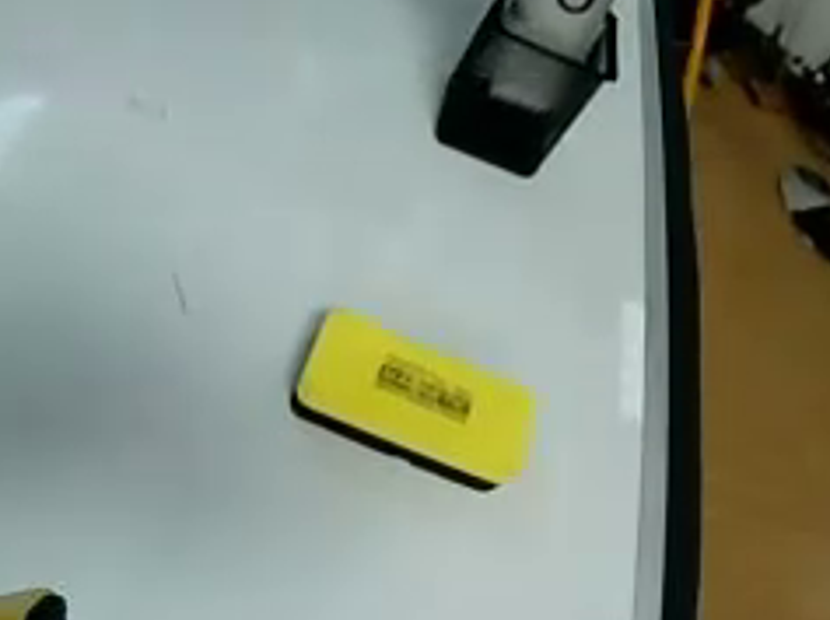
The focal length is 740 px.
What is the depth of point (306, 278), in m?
0.37
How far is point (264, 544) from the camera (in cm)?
29.3
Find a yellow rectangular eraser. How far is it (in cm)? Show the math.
Location: (376, 387)
Opposite edges: (310, 356), (528, 452)
Span in pixels = sqrt((528 - 310)^2 + (452 - 356)^2) = 238 px
Physical span: about 11.0 cm
Depth = focal length * physical span / span in pixels = 740 * 11.0 / 238 = 34.2 cm
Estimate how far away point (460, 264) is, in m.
0.42
